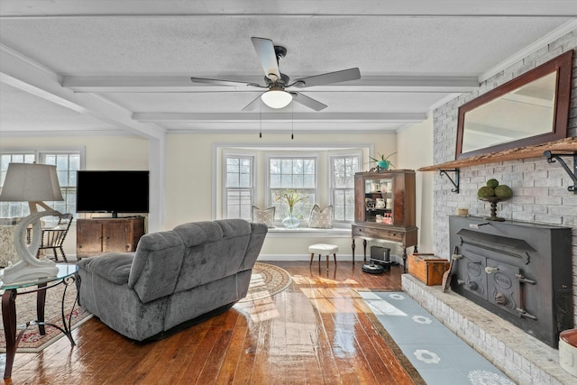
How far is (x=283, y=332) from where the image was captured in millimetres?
2566

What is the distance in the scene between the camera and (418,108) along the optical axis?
401 cm

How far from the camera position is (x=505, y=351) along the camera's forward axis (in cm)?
198

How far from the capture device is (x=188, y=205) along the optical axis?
5.27 metres

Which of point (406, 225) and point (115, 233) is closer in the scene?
point (406, 225)

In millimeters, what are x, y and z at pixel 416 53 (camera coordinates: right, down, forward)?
(1108, -1206, 2439)

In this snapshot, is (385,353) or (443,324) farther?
(443,324)

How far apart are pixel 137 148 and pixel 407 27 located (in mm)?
5028

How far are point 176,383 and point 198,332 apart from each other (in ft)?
2.28

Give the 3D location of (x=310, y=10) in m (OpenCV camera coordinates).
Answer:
(0.13, -1.07, 1.65)

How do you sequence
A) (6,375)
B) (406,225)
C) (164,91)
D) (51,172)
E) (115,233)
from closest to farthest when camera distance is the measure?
1. (6,375)
2. (51,172)
3. (164,91)
4. (406,225)
5. (115,233)

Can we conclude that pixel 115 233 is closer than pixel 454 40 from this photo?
No

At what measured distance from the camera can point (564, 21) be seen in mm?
1964

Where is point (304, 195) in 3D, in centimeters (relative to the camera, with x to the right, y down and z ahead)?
(32, 6, 575)

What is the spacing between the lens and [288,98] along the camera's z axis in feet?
7.59

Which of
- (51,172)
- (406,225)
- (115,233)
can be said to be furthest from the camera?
(115,233)

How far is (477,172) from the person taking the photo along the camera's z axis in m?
2.93

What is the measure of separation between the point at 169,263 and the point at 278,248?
324cm

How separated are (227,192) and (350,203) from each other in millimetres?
2437

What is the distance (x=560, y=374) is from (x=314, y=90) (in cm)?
303

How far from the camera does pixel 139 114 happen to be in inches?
166

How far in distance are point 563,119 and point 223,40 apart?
258 centimetres

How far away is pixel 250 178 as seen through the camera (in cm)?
572
